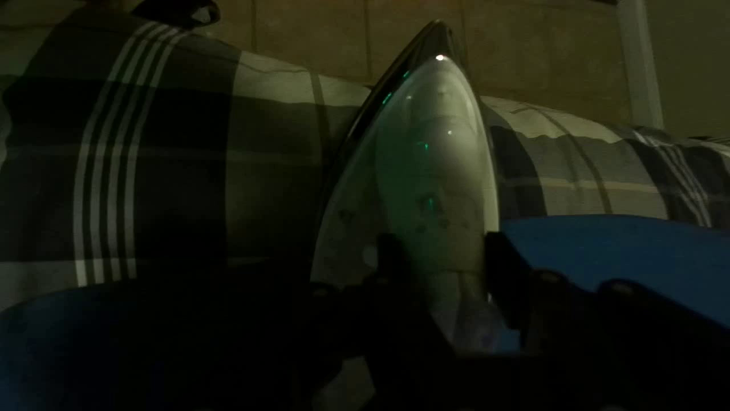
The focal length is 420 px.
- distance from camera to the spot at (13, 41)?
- Depth: 35.1 centimetres.
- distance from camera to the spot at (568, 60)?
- Depth: 141.5 centimetres.
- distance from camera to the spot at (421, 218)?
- Depth: 15.9 centimetres.
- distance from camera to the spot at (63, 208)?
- Depth: 28.7 centimetres.
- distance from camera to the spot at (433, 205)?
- Depth: 16.0 centimetres.
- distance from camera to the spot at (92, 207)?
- Depth: 29.0 centimetres.
